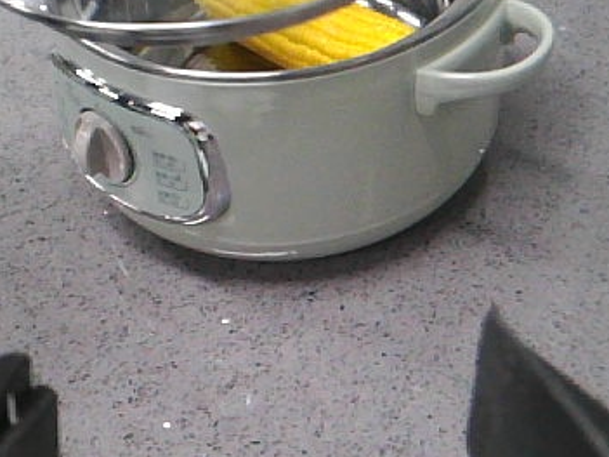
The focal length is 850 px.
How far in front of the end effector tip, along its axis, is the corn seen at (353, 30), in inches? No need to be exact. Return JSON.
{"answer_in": 14}
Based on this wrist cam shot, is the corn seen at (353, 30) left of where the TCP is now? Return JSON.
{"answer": false}
